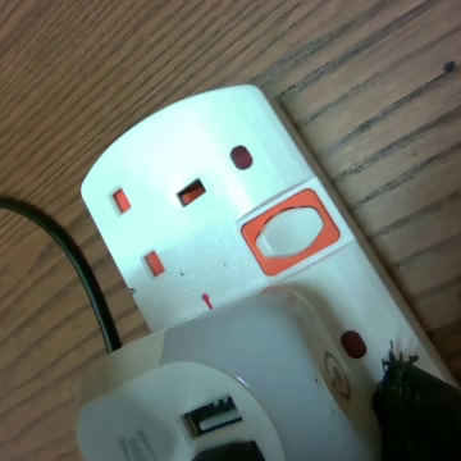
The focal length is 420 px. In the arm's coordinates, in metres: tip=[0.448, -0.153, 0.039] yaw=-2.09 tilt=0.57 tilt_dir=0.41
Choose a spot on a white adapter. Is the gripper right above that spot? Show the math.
White adapter: pixel (197, 383)
Where the gripper would land: (179, 381)
Error right in the image ≈ 0.008 m
Error up in the image ≈ 0.006 m
Image right, in the arm's axes = (cos(yaw), sin(yaw)) = (cos(-2.09), sin(-2.09)) = (-0.496, -0.868)
Image up, in the arm's axes = (-sin(yaw), cos(yaw)) = (0.868, -0.496)
Move = error right × image right + error up × image up = 0.008 × (-0.496, -0.868) + 0.006 × (0.868, -0.496) = (0.001, -0.010) m
Target = tip + move = (0.448, -0.153) + (0.001, -0.010) = (0.449, -0.163) m
Length of the move = √(0.001² + (-0.010)²) = 0.010 m
Lined up (within 0.02 m)? 0.010 < 0.02, so yes
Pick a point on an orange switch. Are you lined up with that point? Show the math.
Orange switch: pixel (290, 233)
Where the gripper would land: (179, 381)
Error right in the image ≈ 0.017 m
Error up in the image ≈ 0.033 m
Image right, in the arm's axes = (cos(yaw), sin(yaw)) = (cos(-2.09), sin(-2.09)) = (-0.496, -0.868)
Image up, in the arm's axes = (-sin(yaw), cos(yaw)) = (0.868, -0.496)
Move = error right × image right + error up × image up = 0.017 × (-0.496, -0.868) + 0.033 × (0.868, -0.496) = (0.020, -0.031) m
Target = tip + move = (0.448, -0.153) + (0.020, -0.031) = (0.468, -0.184) m
Length of the move = √(0.020² + (-0.031)²) = 0.037 m
Lined up (within 0.02 m)? 0.037 ≥ 0.02, so no
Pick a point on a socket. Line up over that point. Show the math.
Socket: pixel (197, 167)
Where the gripper would land: (179, 381)
Error right in the image ≈ -0.008 m (as if seen from straight overhead; perspective puts the point's pixel right of the landing spot)
Error up in the image ≈ 0.050 m
Image right, in the arm's axes = (cos(yaw), sin(yaw)) = (cos(-2.09), sin(-2.09)) = (-0.496, -0.868)
Image up, in the arm's axes = (-sin(yaw), cos(yaw)) = (0.868, -0.496)
Move = error right × image right + error up × image up = -0.008 × (-0.496, -0.868) + 0.050 × (0.868, -0.496) = (0.047, -0.018) m
Target = tip + move = (0.448, -0.153) + (0.047, -0.018) = (0.495, -0.171) m
Length of the move = √(0.047² + (-0.018)²) = 0.050 m
Lined up to begin with (within 0.02 m)? 0.050 ≥ 0.02, so no
